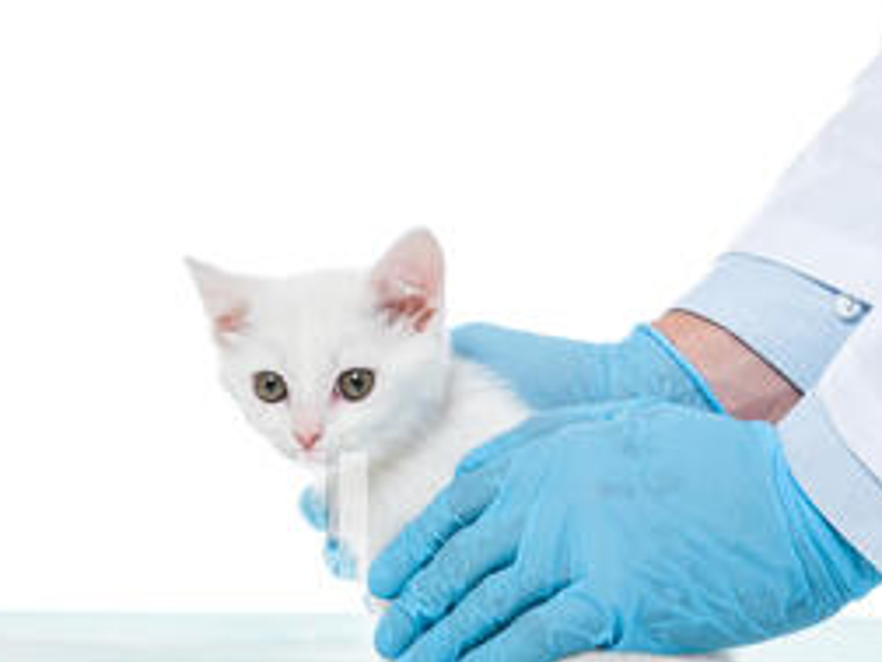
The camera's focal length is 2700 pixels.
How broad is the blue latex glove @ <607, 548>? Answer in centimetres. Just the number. 9.2
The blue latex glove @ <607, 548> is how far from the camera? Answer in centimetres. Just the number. 100.1
